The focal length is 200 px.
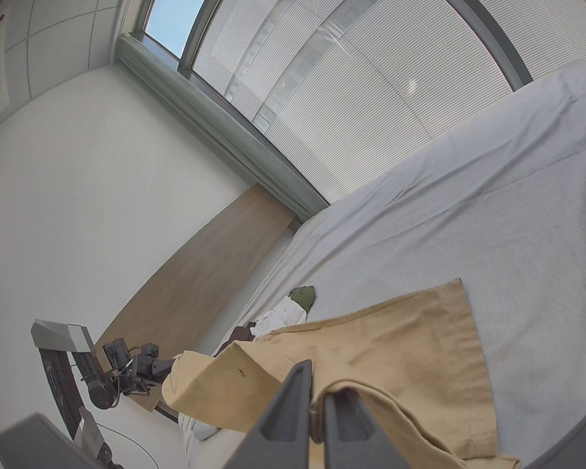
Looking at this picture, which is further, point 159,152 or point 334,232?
point 159,152

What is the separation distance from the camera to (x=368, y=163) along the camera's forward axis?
45.88 inches

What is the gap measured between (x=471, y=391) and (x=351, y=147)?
127.2 cm

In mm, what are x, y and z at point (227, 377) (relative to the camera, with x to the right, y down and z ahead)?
(-57, 115, 139)

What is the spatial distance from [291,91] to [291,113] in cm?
13.7

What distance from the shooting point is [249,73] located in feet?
3.874

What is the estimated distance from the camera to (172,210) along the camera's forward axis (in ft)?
3.835

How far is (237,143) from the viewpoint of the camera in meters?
1.325

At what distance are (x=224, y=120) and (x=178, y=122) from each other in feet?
1.692

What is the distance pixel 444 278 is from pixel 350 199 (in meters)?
0.856

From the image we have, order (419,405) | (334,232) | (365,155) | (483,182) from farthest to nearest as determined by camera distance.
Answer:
(365,155) > (334,232) > (483,182) > (419,405)

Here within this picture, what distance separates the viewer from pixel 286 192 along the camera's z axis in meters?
1.442

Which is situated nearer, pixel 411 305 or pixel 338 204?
pixel 411 305

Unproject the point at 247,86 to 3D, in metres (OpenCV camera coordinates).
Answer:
(-0.331, -1.022, 1.248)

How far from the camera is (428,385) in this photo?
15.8 cm

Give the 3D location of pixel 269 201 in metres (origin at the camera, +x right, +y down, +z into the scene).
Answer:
(-0.176, -0.242, 1.504)

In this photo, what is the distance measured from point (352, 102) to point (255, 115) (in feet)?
2.282

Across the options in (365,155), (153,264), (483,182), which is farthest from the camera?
(365,155)

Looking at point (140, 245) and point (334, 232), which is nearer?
point (334, 232)

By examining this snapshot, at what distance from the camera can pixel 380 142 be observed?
1054 mm

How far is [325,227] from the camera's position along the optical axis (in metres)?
1.019

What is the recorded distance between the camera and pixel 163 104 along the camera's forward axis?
1.406m

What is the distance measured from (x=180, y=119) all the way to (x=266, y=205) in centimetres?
102.1
